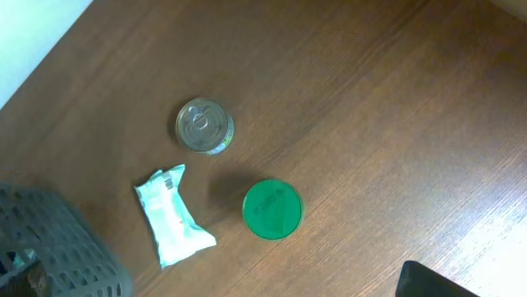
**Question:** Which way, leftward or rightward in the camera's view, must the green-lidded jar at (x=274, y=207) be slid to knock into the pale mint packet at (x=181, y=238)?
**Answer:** leftward

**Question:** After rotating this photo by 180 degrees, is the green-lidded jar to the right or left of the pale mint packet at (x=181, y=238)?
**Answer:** left

